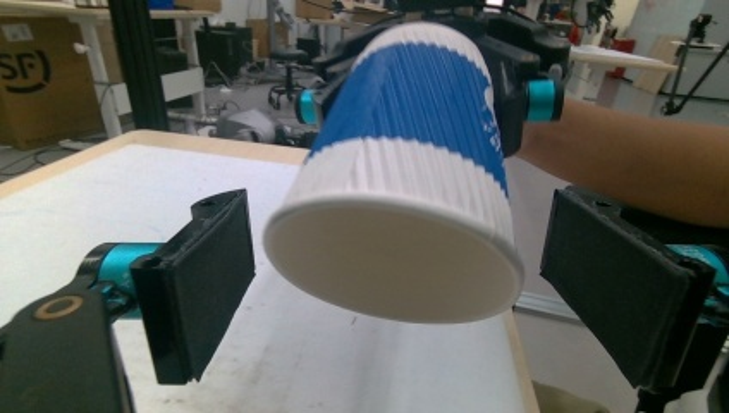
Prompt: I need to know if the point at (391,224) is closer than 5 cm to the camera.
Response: No

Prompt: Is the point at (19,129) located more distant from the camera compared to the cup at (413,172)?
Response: Yes

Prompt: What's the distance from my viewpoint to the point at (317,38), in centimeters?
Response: It's roughly 362.9 cm from the lens.

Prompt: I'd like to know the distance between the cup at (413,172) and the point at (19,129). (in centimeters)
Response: About 267.4 cm, straight-line.

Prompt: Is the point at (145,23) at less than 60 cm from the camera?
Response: No

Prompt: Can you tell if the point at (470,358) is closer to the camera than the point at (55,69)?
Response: Yes

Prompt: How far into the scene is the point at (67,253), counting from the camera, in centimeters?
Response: 31.8 cm or so.

